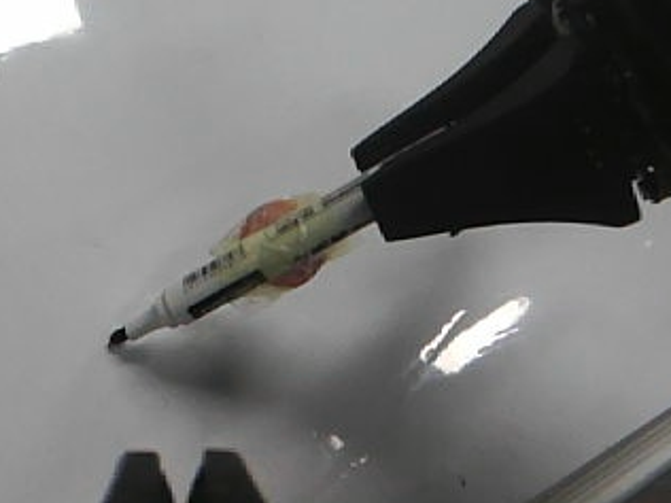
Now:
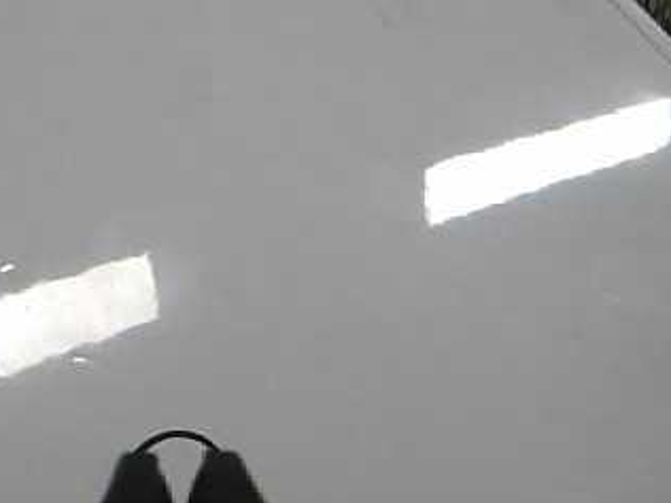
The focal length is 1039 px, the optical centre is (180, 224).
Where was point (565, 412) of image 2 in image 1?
hidden
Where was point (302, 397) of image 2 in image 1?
[269, 168]
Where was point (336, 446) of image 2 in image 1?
hidden
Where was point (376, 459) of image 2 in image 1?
hidden
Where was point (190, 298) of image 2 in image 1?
[159, 61]
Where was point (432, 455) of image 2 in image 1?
hidden
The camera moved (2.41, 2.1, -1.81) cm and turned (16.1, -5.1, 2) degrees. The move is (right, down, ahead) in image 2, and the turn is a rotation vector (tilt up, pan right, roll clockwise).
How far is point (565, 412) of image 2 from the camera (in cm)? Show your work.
Match in image 1: hidden, so can't triangulate
Depth by eye ≈ 44.7 cm
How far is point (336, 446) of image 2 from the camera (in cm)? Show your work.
Match in image 1: hidden, so can't triangulate
Depth by eye ≈ 39.9 cm
